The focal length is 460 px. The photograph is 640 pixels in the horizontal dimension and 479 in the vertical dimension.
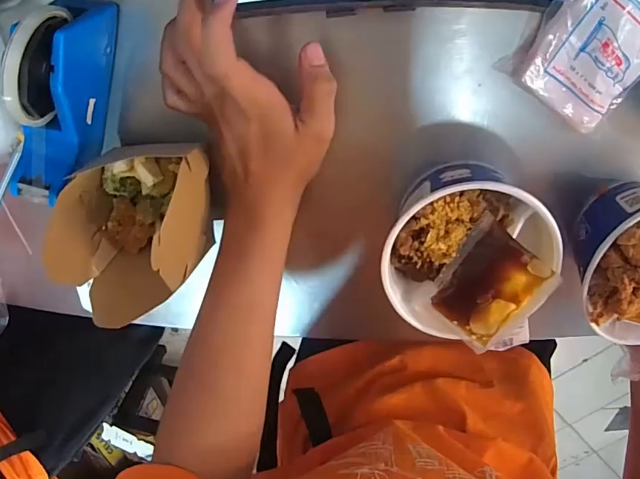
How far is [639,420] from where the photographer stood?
0.355 metres

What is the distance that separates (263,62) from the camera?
1.186 ft

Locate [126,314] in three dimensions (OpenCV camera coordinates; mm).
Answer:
(-147, 58, 322)

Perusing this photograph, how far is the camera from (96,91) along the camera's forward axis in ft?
1.029

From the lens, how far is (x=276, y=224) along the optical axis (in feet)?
1.067

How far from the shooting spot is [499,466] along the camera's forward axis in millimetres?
362

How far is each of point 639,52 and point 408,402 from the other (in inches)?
15.16

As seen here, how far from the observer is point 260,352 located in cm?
34.0

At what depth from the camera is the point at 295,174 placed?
0.310m

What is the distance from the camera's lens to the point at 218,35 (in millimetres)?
235

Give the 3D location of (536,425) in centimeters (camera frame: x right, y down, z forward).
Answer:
(24.2, 21.0, 44.0)

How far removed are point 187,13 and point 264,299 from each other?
20.9 cm

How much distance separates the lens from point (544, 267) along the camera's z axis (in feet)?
0.910

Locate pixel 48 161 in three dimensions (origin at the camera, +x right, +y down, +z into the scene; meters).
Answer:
(-0.208, -0.058, 0.302)

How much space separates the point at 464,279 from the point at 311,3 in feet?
0.679
